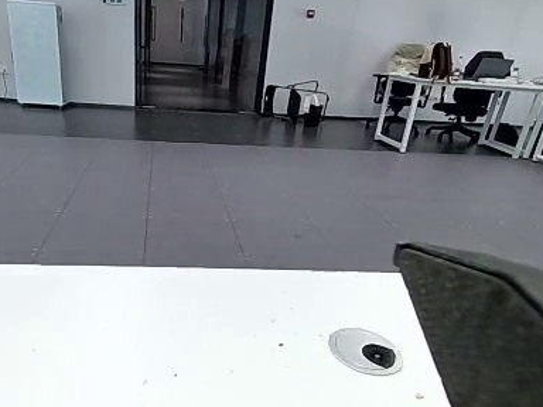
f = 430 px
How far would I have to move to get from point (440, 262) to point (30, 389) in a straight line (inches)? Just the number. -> 12.5
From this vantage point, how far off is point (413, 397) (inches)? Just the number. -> 13.4
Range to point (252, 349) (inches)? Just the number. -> 14.5
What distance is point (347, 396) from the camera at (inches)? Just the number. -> 13.1
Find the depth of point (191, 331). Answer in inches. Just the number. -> 14.9
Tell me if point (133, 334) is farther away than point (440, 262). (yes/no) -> yes
